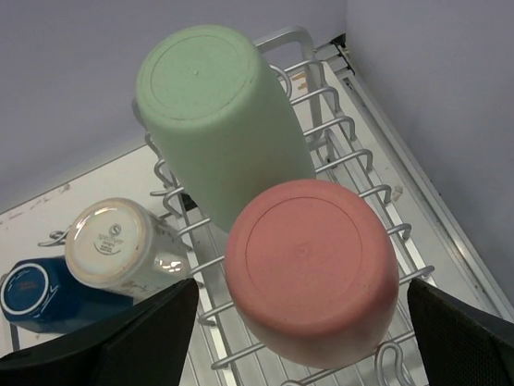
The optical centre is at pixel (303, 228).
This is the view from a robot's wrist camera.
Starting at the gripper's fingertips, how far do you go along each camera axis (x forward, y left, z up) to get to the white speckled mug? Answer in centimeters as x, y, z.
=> 18.0, 16.9, 0.2
